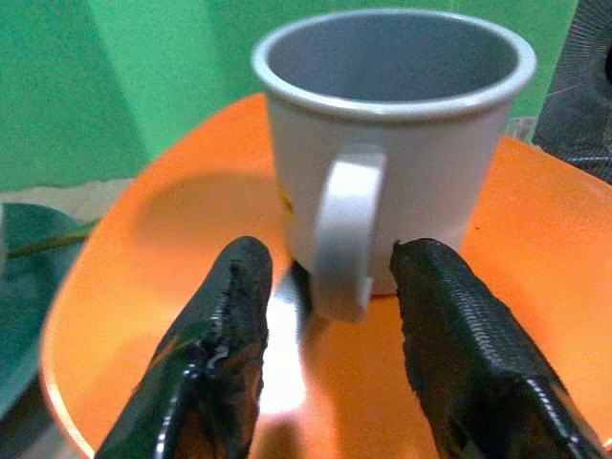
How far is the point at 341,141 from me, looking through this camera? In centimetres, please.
Roughly 10.1 cm from the viewpoint.
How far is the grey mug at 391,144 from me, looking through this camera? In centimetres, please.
Roughly 9.8 cm from the viewpoint.
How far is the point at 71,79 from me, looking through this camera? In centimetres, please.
Roughly 25.5 cm from the viewpoint.
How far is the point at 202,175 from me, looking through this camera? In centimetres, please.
Roughly 18.8 cm from the viewpoint.
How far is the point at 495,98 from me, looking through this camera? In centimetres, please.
Roughly 9.8 cm from the viewpoint.
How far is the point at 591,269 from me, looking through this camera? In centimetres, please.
Roughly 14.4 cm from the viewpoint.
